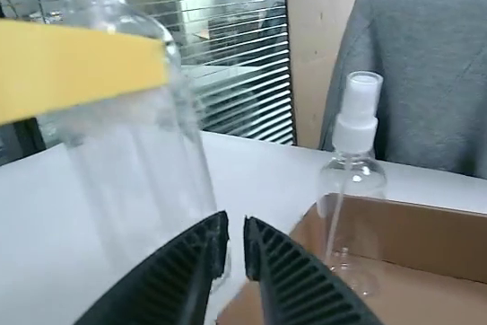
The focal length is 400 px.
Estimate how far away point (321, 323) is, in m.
0.089
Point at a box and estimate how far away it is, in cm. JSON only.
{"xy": [452, 269], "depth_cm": 28.6}
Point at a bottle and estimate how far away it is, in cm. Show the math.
Position in the image: (354, 174)
Edge pixels: (318, 182), (385, 184)
Apparent size = sqrt((385 - 318)^2 + (184 - 182)^2) = 67 px
Physical size: about 4.3 cm
Depth = focal length * physical size / apparent size = 400 * 4.3 / 67 = 25.7 cm
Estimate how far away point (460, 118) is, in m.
0.456
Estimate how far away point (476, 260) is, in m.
0.273
